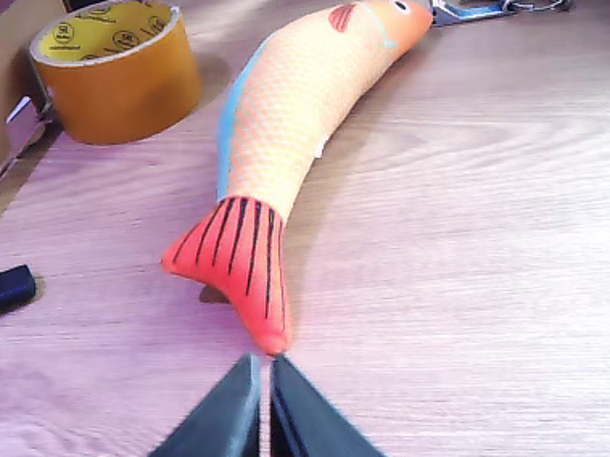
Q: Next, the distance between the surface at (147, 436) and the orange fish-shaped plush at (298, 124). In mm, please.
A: 145
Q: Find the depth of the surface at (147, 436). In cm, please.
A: 25.1
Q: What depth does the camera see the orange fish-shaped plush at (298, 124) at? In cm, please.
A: 31.8
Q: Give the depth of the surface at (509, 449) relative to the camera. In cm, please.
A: 23.1
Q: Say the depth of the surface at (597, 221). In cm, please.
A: 30.2
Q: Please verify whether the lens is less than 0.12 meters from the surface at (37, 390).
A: No
